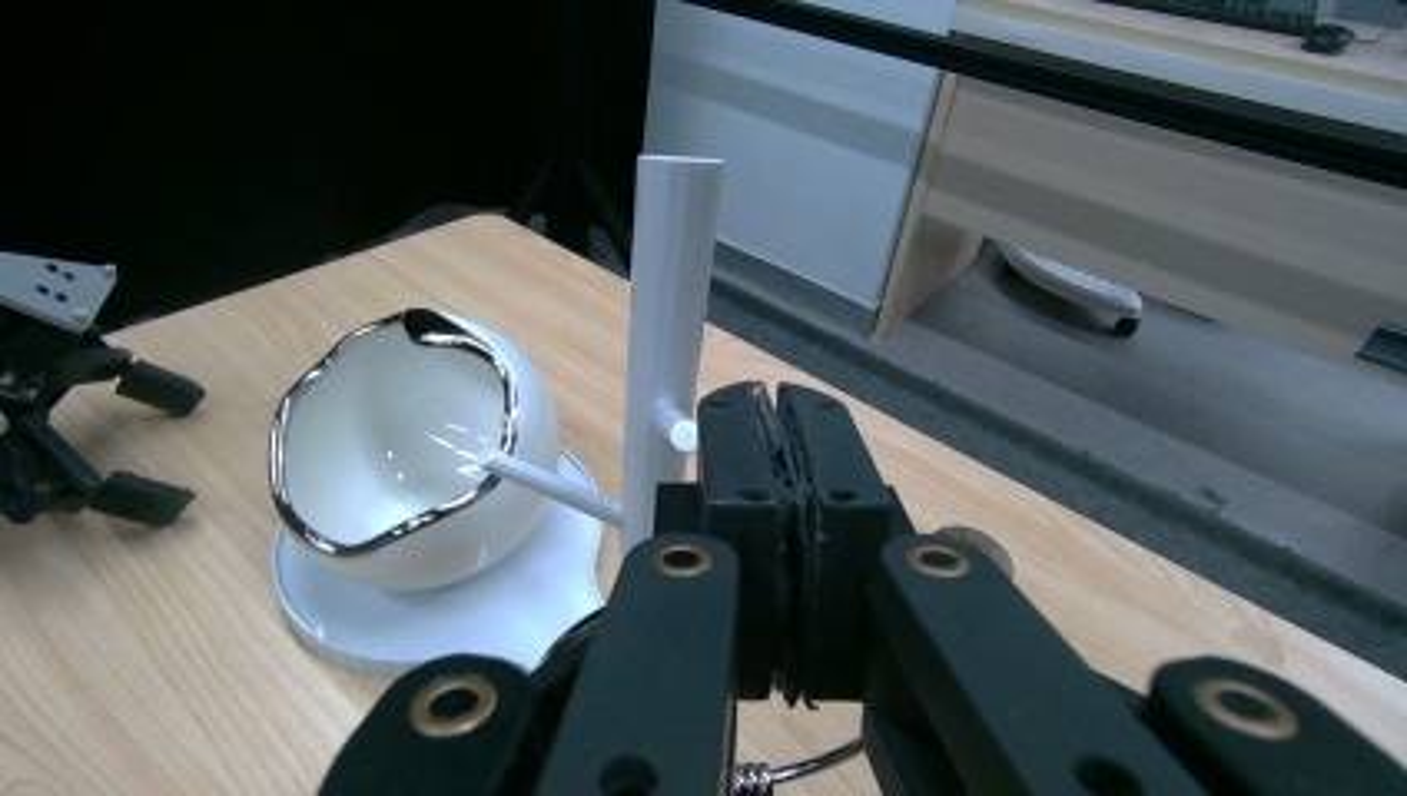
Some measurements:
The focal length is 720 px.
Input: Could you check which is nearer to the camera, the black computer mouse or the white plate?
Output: white plate
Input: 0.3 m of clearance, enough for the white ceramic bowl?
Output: yes
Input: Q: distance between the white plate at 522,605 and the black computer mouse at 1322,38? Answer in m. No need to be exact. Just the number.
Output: 1.50
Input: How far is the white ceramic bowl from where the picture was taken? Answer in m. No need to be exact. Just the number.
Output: 0.38
